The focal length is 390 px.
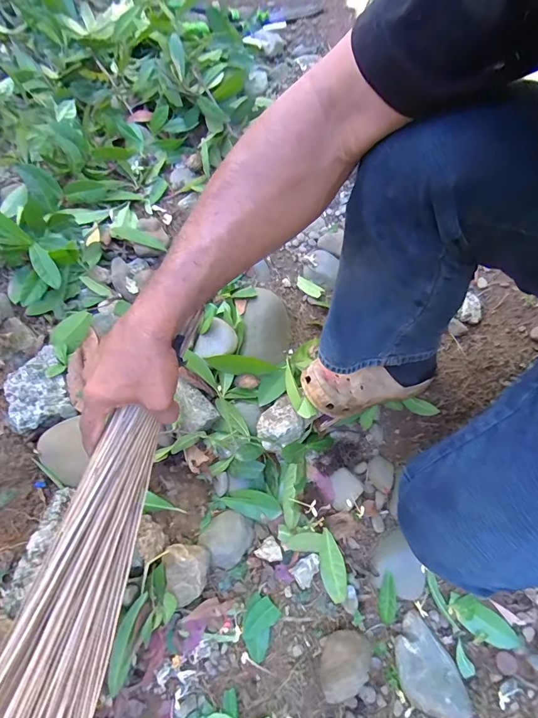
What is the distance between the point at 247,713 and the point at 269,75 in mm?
1232

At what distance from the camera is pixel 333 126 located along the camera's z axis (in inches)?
11.69

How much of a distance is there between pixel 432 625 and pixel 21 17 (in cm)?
151.3

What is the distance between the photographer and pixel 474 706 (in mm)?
493

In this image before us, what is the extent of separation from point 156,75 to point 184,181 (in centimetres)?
21.9

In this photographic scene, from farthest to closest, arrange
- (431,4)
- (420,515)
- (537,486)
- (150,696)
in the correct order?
(150,696) > (420,515) > (537,486) > (431,4)

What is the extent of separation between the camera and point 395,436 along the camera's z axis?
0.637 metres

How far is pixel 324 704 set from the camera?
48.7 centimetres

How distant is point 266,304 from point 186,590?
43.0 cm

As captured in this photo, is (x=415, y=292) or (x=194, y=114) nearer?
(x=415, y=292)

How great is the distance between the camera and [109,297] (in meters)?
0.661

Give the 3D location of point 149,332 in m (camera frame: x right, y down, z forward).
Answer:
(-0.099, -0.022, 0.322)

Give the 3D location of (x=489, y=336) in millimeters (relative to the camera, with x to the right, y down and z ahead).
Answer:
(410, -41, 720)

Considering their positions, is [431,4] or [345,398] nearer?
[431,4]

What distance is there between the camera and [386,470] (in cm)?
60.1

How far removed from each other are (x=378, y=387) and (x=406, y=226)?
321mm

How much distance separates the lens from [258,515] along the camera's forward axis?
552 millimetres

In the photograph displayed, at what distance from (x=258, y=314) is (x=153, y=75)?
22.37 inches

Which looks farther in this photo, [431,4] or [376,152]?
[376,152]

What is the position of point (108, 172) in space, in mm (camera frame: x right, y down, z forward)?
(-329, -382, 796)

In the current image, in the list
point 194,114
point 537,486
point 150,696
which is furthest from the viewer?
point 194,114

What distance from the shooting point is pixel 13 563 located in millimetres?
491

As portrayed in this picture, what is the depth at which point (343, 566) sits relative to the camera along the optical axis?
0.542m
